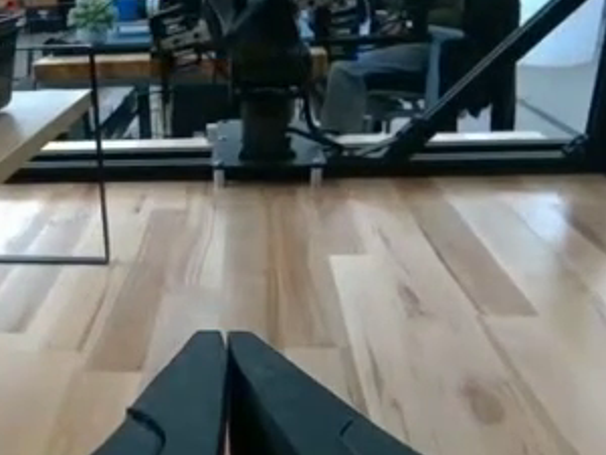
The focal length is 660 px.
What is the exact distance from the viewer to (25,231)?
1.983 feet

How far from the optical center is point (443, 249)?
59.5 cm

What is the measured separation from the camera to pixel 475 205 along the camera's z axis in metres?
0.699

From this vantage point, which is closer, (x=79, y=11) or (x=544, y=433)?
(x=544, y=433)

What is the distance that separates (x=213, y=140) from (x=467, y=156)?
31.2 centimetres

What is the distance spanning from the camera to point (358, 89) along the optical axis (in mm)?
736

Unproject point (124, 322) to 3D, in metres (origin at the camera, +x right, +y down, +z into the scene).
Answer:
(-0.129, 0.069, 0.457)

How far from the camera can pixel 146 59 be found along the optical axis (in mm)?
1710

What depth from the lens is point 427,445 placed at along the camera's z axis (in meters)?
0.356

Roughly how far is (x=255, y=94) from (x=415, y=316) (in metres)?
0.355

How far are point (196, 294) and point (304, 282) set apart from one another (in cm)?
8.6

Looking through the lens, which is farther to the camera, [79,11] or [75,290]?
[79,11]

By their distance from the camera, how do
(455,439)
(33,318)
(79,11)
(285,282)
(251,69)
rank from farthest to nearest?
(79,11) → (251,69) → (285,282) → (33,318) → (455,439)

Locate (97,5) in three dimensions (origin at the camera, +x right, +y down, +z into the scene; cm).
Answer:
(-64.8, -70.5, 200.4)

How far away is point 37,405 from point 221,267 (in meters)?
0.216

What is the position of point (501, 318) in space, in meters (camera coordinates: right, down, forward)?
(0.134, 0.064, 0.485)

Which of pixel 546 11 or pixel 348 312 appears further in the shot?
pixel 546 11

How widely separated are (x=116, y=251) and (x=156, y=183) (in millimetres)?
194

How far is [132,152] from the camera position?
2.634 ft

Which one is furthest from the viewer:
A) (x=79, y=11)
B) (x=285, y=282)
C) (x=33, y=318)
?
(x=79, y=11)

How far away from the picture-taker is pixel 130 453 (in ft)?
0.202

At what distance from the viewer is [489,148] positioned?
2.711 ft

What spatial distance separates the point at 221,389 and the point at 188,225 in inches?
22.12
